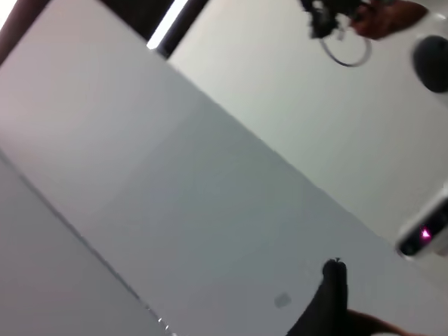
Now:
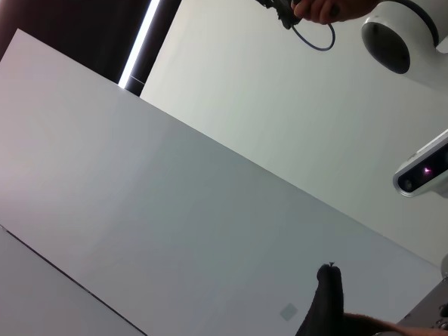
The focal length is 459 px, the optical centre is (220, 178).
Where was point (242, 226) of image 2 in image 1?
[252, 211]
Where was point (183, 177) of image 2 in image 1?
[203, 153]
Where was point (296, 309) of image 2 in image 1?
[290, 299]
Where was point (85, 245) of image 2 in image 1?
[96, 203]
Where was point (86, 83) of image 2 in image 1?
[122, 45]
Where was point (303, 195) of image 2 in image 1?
[318, 191]
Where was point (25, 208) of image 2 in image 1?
[42, 157]
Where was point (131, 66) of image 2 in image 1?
[157, 38]
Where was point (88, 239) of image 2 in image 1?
[100, 198]
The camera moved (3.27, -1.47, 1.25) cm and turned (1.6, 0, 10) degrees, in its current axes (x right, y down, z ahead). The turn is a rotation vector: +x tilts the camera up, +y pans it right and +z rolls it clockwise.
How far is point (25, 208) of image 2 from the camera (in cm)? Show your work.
In image 1: (42, 157)
Lens distortion: small
Without the rotation = (42, 157) rotated by (-1.6, 0, -10) degrees = (42, 201)
Disparity in x = 42 - 25 = 17 px
Pixels from centre = 42 - 220 = -178 px
Depth = (focal length * move right - pixels from centre * move ahead) / disparity = (459 * 3.27 - (-178) * 1.25) / 17 = (1500.93 - (-222.5)) / 17 = 1723.43 / 17 = 101.4 cm
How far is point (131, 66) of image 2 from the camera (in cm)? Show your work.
In image 1: (157, 38)
Lens distortion: small
Without the rotation = (157, 38) rotated by (-1.6, 0, -10) degrees = (135, 65)
Disparity in x = 135 - 131 = 4 px, too small to triangulate
Depth ≈ 407.2 cm
